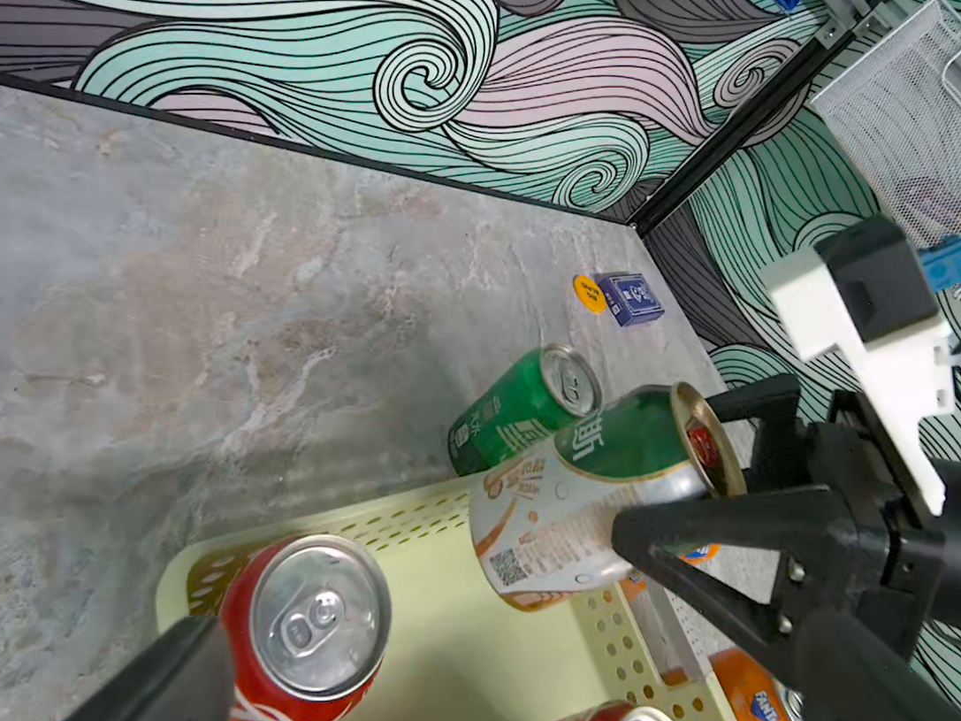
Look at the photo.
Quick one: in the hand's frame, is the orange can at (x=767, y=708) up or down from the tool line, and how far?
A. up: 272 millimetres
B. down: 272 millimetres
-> B.
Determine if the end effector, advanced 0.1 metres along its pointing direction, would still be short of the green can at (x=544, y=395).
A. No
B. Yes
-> B.
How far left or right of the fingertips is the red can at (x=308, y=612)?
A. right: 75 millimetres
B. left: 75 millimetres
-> B.
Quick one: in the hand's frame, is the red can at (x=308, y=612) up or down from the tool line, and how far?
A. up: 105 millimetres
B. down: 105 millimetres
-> B.
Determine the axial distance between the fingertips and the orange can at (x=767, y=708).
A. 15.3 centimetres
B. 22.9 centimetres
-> A.
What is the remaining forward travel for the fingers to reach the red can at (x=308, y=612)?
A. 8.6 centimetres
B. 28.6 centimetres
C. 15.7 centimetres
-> A.
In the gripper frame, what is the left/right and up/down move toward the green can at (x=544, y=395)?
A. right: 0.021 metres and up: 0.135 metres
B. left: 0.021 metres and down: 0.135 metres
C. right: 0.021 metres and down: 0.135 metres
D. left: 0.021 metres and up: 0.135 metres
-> C.
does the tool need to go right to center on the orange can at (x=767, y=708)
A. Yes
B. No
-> A.
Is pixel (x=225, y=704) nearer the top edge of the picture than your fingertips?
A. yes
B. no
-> B.
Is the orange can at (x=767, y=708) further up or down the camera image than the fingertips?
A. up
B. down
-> B.
